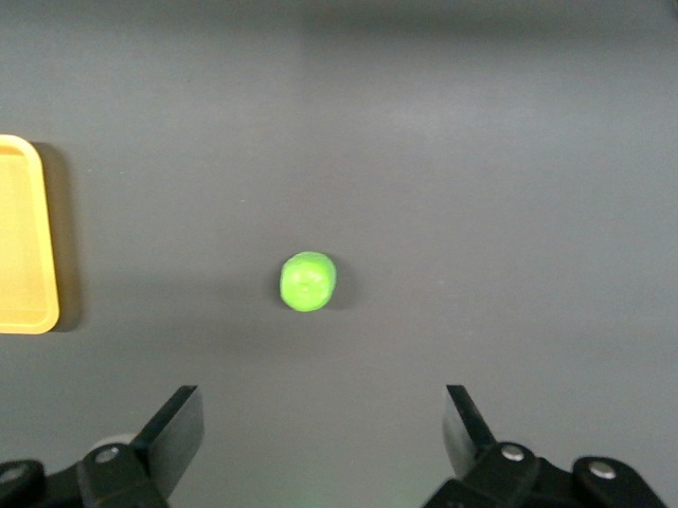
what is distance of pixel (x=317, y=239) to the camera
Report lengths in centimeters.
Maybe 56.0 centimeters.
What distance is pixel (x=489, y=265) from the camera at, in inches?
It's 22.3 inches away.
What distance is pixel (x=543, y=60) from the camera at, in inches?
I'd estimate 20.1 inches.
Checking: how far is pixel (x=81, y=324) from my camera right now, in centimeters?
Pixel (x=81, y=324) sits about 58.6 centimeters away.
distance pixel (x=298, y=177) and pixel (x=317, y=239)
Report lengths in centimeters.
It comes to 8.7 centimeters.
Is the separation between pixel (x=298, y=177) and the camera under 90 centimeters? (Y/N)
Y
